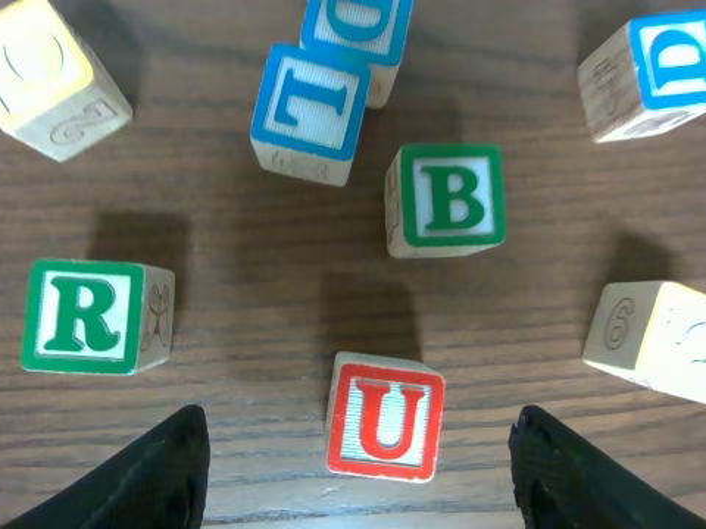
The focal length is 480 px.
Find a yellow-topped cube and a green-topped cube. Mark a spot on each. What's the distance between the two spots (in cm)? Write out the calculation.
Yellow-topped cube: at (40, 81), depth ≈ 12.9 cm
Green-topped cube: at (99, 303), depth ≈ 12.6 cm
Offset in the image plane ≈ 6.3 cm
Depth offset = 12.9 - 12.6 = 0.3 cm
Straight-line distance = √(offset in the image plane² + depth offset²) = √(6.3² + 0.3²) = 6.3 cm
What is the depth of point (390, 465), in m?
0.130
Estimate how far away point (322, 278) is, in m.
0.162
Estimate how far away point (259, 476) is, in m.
0.155
